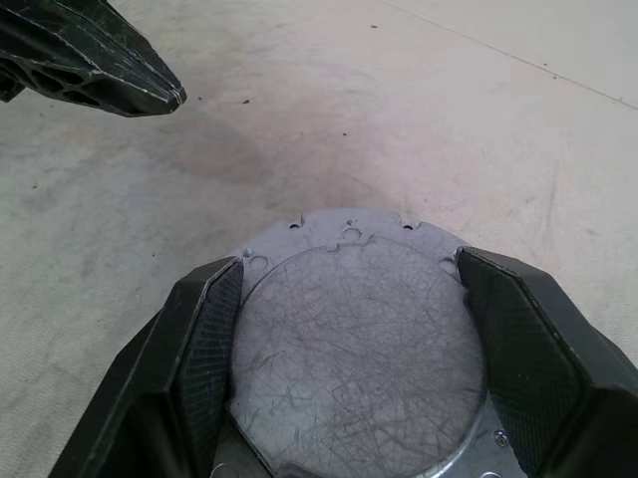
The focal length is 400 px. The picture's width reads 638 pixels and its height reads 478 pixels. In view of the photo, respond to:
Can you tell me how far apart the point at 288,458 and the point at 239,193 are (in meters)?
0.076

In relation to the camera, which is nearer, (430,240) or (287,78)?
(430,240)

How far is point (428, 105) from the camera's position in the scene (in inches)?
6.26

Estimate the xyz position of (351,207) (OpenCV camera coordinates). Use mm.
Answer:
(11, -9, 112)

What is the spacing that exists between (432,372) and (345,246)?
3.6 centimetres

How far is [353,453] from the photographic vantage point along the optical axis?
0.069 meters

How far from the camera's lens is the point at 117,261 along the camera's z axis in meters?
0.108

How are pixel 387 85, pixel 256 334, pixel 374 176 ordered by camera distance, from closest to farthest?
pixel 256 334
pixel 374 176
pixel 387 85

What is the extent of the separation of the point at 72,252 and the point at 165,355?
0.233 feet

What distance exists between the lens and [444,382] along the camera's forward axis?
0.253 ft

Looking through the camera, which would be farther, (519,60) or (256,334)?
(519,60)

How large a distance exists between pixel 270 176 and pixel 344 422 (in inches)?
3.13

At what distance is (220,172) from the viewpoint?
130mm

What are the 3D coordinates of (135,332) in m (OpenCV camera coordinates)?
(-0.041, 0.021, 0.089)

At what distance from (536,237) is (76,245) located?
0.132 m

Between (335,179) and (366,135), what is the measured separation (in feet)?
0.104

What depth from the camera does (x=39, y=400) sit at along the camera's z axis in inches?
3.38

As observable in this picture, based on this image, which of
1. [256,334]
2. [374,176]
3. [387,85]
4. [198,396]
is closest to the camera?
[198,396]

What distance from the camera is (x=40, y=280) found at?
0.353ft

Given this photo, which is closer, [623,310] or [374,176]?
[623,310]

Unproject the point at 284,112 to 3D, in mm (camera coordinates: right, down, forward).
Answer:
(-11, -51, 156)

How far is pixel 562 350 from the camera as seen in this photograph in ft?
0.193

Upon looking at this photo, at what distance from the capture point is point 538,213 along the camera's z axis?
0.382ft
